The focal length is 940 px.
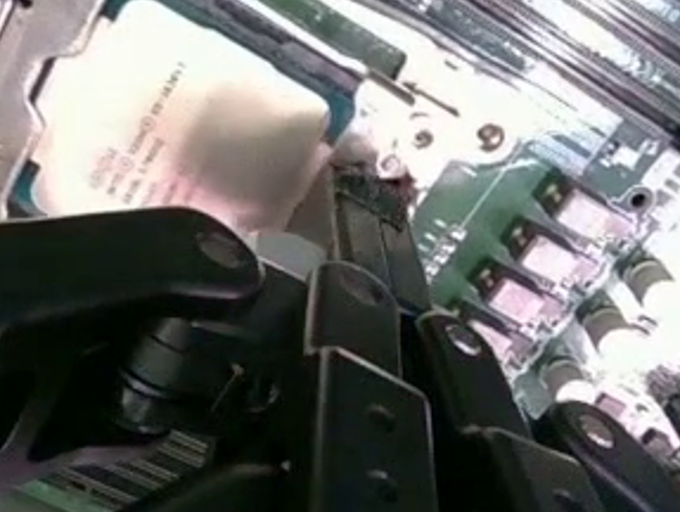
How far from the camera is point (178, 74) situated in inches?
5.95

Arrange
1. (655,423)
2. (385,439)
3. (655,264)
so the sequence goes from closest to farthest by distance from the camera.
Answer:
(385,439), (655,264), (655,423)

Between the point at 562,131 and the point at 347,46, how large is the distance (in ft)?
0.138

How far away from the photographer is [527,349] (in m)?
0.192

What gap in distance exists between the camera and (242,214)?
0.166 meters

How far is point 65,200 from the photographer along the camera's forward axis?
16.0 cm

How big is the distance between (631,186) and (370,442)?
105mm

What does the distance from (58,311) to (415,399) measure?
1.54 inches

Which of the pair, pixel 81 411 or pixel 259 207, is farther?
pixel 259 207

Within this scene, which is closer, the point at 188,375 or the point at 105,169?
the point at 188,375

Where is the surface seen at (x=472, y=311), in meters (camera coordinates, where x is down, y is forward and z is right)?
(0.011, 0.183, 0.025)

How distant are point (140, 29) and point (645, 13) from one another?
0.273 ft

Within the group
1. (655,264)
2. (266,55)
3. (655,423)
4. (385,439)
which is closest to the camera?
(385,439)

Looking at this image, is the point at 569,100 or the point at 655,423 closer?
the point at 569,100

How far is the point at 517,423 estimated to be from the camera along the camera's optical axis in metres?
0.115

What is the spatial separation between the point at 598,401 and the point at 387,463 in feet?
0.397

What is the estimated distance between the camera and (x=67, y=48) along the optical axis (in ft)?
0.490

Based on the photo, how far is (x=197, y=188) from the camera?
6.36 inches

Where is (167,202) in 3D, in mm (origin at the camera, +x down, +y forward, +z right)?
(-9, 162, -30)

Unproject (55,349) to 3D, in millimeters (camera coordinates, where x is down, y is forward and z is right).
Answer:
(10, 95, -29)

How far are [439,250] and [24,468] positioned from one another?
99 millimetres

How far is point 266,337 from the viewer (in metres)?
0.114

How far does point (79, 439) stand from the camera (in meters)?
0.105
